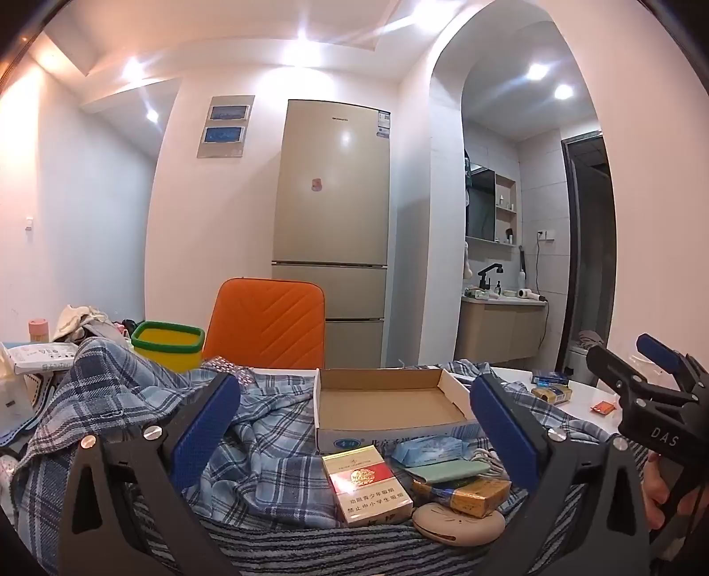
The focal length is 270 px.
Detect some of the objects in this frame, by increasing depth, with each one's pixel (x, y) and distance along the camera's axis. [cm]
gold box: [479, 498]; 16.0 cm
gold box: [367, 492]; 18.5 cm
blue tissue pack: [426, 450]; 26.5 cm
yellow green plastic basket: [177, 348]; 37.6 cm
gold box: [553, 394]; 39.2 cm
open cardboard box: [382, 408]; 41.2 cm
orange chair: [259, 323]; 75.0 cm
beige refrigerator: [332, 217]; 117.2 cm

